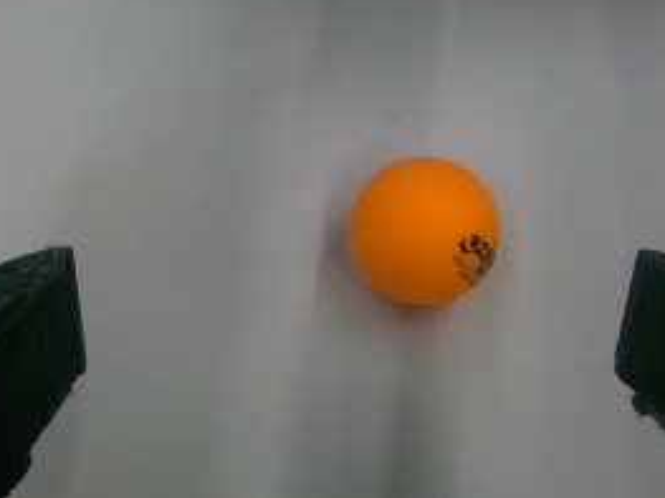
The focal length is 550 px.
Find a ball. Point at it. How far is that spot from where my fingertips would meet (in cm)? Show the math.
Where the fingertips would meet: pixel (347, 266), depth ≈ 11.4 cm
Ball: pixel (423, 231), depth ≈ 13.5 cm
Ahead = object depth - fingertip depth = 13.5 - 11.4 = 2.1 cm
Right of the fingertips ≈ 2.0 cm
Down from the fingertips ≈ -0.7 cm
Distance = sqrt(ahead^2 + right^2 + down^2) = sqrt(2.1^2 + 2.0^2 + (-0.7)^2) = 3.0 cm
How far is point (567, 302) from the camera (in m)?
0.161
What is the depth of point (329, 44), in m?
0.201
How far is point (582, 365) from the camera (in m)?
0.155
